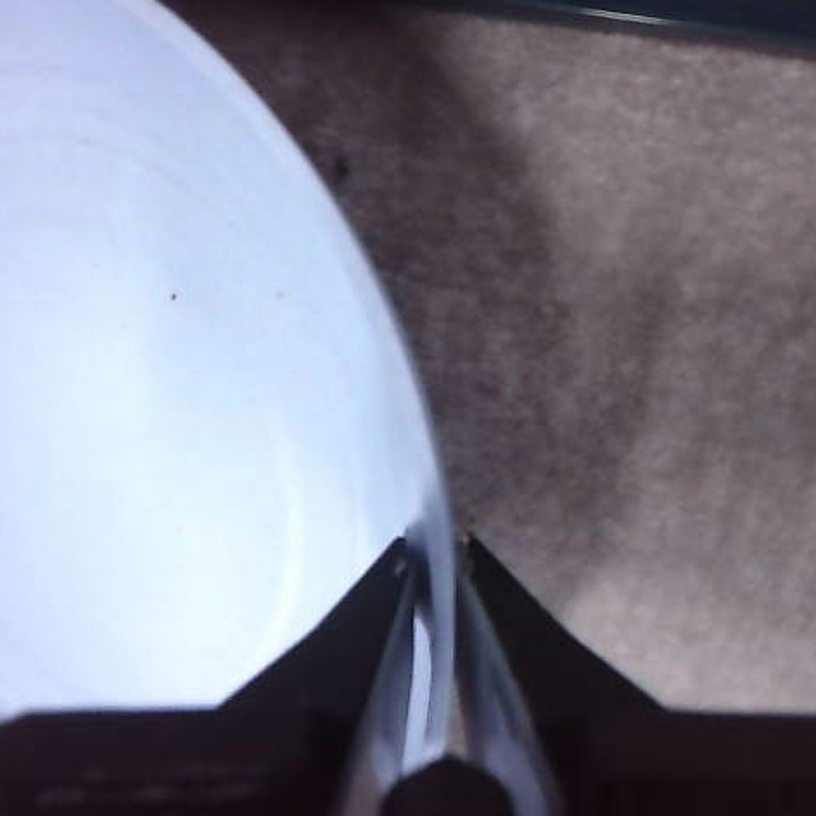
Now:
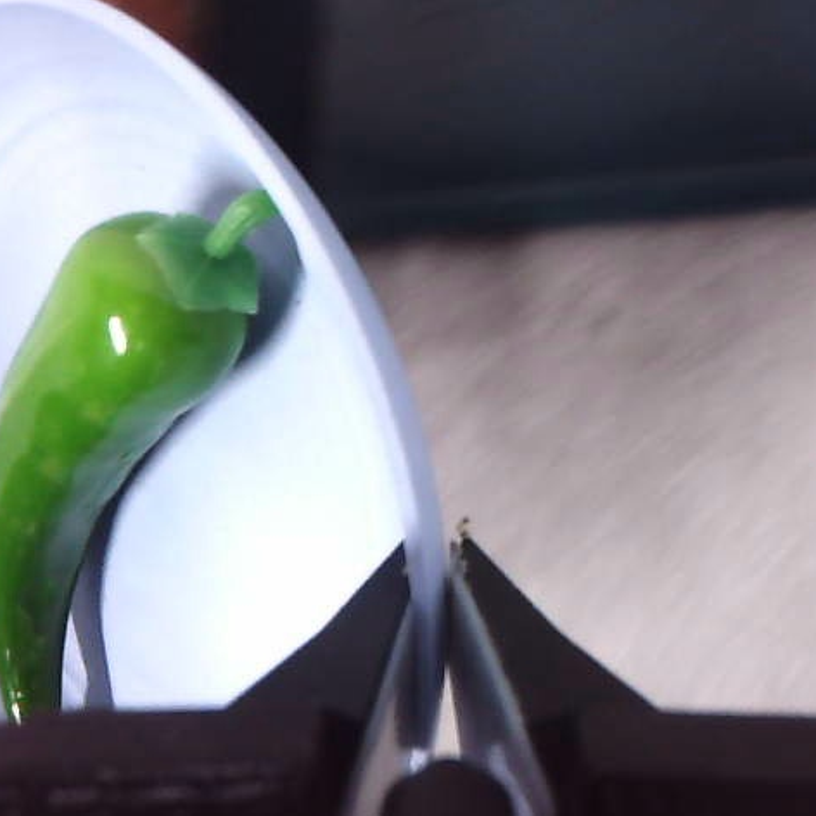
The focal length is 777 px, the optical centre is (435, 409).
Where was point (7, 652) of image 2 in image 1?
out of view
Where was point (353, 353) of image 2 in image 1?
moved
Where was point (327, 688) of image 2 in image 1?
on the gripper
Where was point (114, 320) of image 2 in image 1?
out of view
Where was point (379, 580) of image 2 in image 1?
on the gripper
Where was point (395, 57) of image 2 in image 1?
out of view
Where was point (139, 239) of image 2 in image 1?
out of view
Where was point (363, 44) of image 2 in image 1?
out of view
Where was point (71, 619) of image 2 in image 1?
out of view
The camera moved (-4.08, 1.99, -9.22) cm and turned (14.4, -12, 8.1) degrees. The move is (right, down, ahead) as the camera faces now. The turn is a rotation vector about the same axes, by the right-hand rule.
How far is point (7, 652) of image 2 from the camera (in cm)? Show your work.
Same point in image 1: out of view, so can't triangulate
Depth: about 19.0 cm
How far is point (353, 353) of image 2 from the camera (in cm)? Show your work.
Same point in image 1: it moved, so can't triangulate
Depth: about 10.5 cm
